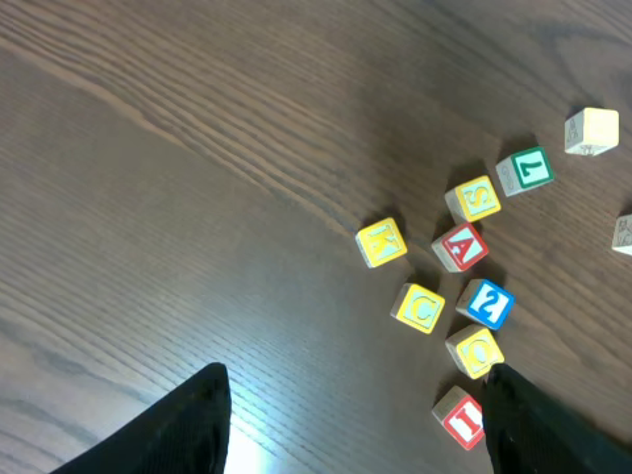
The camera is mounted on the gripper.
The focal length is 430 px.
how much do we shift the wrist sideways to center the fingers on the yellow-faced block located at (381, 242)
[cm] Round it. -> right 2
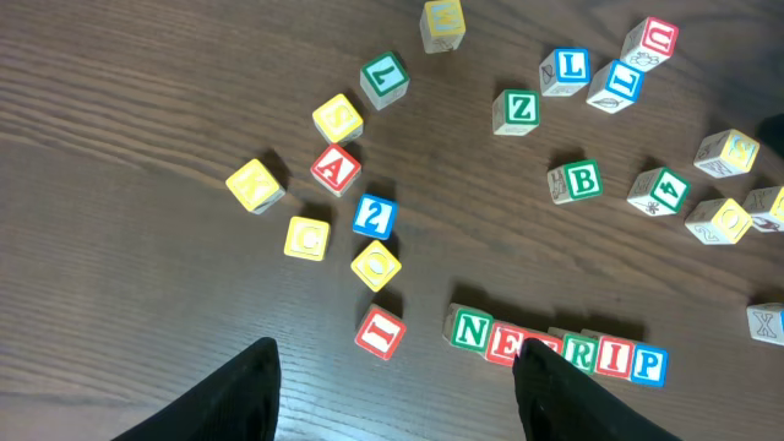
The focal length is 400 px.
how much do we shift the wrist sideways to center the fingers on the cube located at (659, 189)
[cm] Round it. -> right 23
